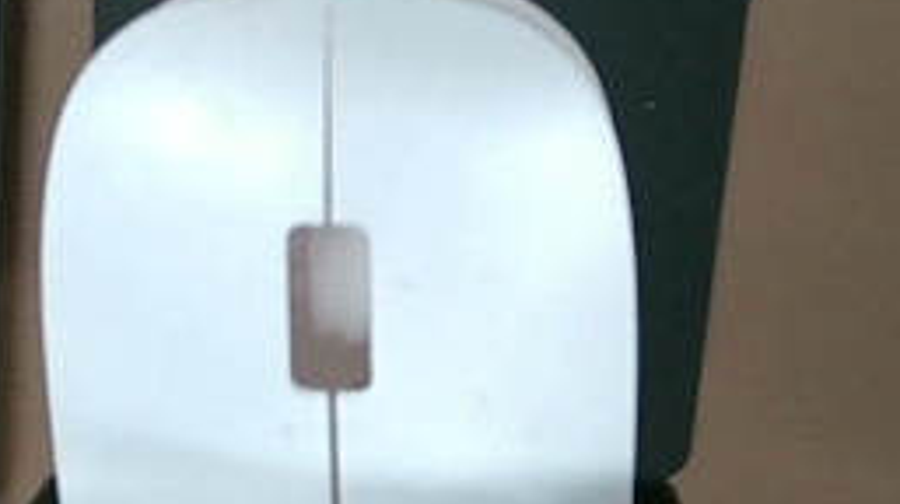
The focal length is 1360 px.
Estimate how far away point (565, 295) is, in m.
0.129
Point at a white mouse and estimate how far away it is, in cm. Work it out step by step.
Pixel: (341, 218)
Opposite edges: (54, 434), (632, 434)
Apparent span = 632 − 54 = 578 px
Actual span ≈ 5.7 cm
Depth = focal length × actual span ÷ apparent span = 1360 × 5.7 ÷ 578 = 13.4 cm
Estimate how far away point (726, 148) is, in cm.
33.1
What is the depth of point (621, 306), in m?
0.130
